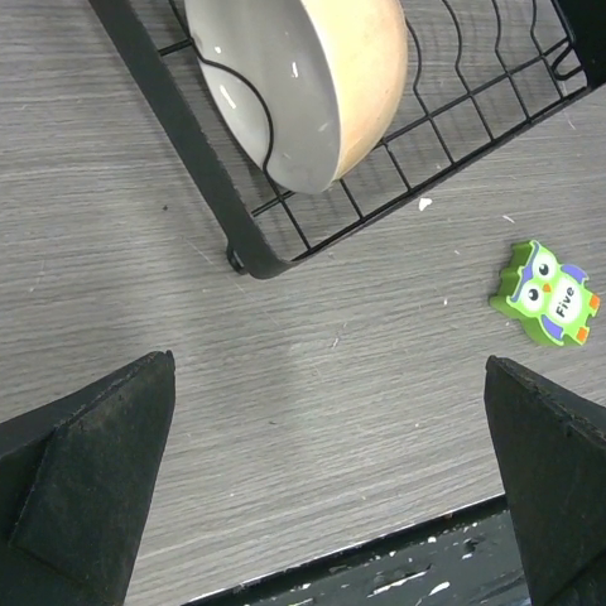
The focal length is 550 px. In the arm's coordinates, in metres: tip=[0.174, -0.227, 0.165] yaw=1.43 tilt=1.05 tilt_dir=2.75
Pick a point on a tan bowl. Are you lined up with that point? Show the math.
Tan bowl: at (316, 51)
Spot straight below the gripper: (215, 374)
Error right in the picture ~ 0.007 m
Error up in the picture ~ 0.113 m
Picture right, in the arm's axes = (cos(yaw), sin(yaw)) = (cos(1.43), sin(1.43)) = (0.140, 0.990)
Picture up, in the arm's axes = (-sin(yaw), cos(yaw)) = (-0.990, 0.140)
Move = error right * picture right + error up * picture up = 0.007 * (0.140, 0.990) + 0.113 * (-0.990, 0.140) = (-0.111, 0.023) m
Goal = tip + move = (0.174, -0.227) + (-0.111, 0.023) = (0.063, -0.204) m
Distance to move = sqrt((-0.111)**2 + 0.023**2) = 0.113 m
Lined up (within 0.02 m)? 0.113 >= 0.02, so no
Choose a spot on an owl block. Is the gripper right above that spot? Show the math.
Owl block: at (543, 297)
Spot straight below the gripper: (215, 374)
Error right in the picture ~ 0.203 m
Error up in the picture ~ 0.049 m
Picture right, in the arm's axes = (cos(yaw), sin(yaw)) = (cos(1.43), sin(1.43)) = (0.140, 0.990)
Picture up, in the arm's axes = (-sin(yaw), cos(yaw)) = (-0.990, 0.140)
Move = error right * picture right + error up * picture up = 0.203 * (0.140, 0.990) + 0.049 * (-0.990, 0.140) = (-0.020, 0.208) m
Goal = tip + move = (0.174, -0.227) + (-0.020, 0.208) = (0.154, -0.019) m
Distance to move = sqrt((-0.020)**2 + 0.208**2) = 0.209 m
Lined up (within 0.02 m)? 0.209 >= 0.02, so no
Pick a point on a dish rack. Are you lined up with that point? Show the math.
Dish rack: at (509, 57)
Spot straight below the gripper: (215, 374)
Error right in the picture ~ 0.183 m
Error up in the picture ~ 0.209 m
Picture right, in the arm's axes = (cos(yaw), sin(yaw)) = (cos(1.43), sin(1.43)) = (0.140, 0.990)
Picture up, in the arm's axes = (-sin(yaw), cos(yaw)) = (-0.990, 0.140)
Move = error right * picture right + error up * picture up = 0.183 * (0.140, 0.990) + 0.209 * (-0.990, 0.140) = (-0.181, 0.210) m
Goal = tip + move = (0.174, -0.227) + (-0.181, 0.210) = (-0.007, -0.017) m
Distance to move = sqrt((-0.181)**2 + 0.210**2) = 0.277 m
Lined up (within 0.02 m)? 0.277 >= 0.02, so no
